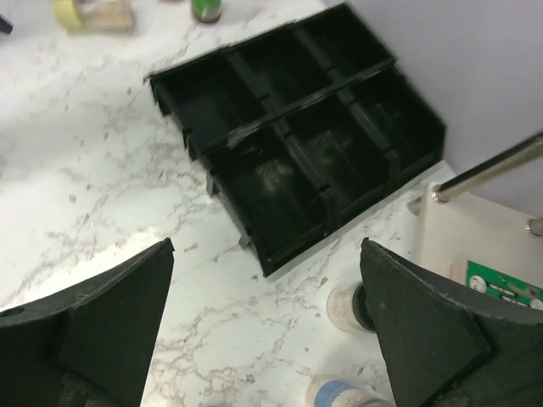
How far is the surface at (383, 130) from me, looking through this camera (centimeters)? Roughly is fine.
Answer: about 58 centimeters
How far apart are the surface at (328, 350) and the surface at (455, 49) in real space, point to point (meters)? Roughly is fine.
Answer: about 0.48 meters
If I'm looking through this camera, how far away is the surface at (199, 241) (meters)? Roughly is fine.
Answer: about 0.47 meters
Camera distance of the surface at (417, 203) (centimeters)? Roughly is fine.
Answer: about 53 centimeters
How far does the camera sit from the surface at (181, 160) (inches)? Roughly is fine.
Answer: about 20 inches
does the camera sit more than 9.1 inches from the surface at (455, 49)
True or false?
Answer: true
